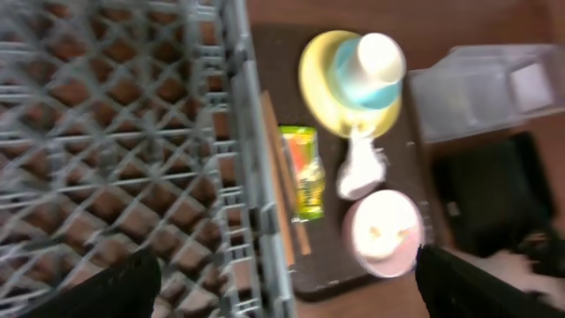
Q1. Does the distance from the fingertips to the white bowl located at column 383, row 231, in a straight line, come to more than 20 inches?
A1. no

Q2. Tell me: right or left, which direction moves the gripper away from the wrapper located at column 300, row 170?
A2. left

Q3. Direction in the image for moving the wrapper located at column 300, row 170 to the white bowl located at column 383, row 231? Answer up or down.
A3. down

